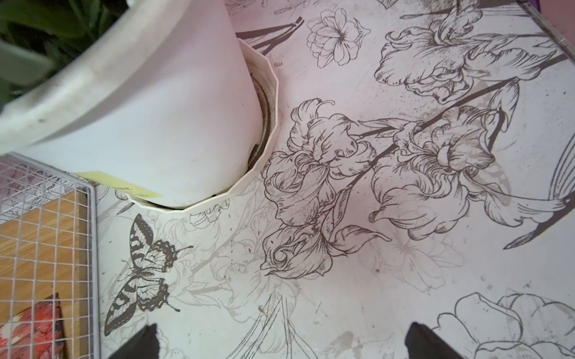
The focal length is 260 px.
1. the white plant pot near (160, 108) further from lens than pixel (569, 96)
No.
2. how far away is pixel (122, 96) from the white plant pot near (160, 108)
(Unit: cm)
Best guess: 1.7 cm.
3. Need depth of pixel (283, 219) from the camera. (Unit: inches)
Roughly 7.9 in from the viewpoint.
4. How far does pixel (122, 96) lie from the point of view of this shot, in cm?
About 10.3 cm.
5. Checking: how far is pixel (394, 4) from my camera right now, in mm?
It's roughly 250 mm from the lens.
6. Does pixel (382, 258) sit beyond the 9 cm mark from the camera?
Yes.
